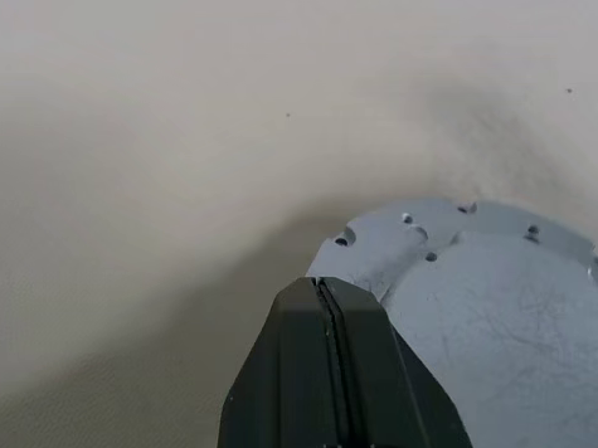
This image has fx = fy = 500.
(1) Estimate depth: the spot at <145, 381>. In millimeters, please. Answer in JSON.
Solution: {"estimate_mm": 99}
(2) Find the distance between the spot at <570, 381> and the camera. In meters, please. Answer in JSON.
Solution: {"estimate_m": 0.095}
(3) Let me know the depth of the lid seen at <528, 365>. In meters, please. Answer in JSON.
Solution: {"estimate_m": 0.096}
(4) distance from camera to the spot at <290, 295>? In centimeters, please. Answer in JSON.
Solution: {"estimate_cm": 8.7}
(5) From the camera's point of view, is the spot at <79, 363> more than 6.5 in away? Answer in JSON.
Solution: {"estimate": false}
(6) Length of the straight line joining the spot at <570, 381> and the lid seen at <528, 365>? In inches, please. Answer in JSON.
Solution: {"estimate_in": 0.3}
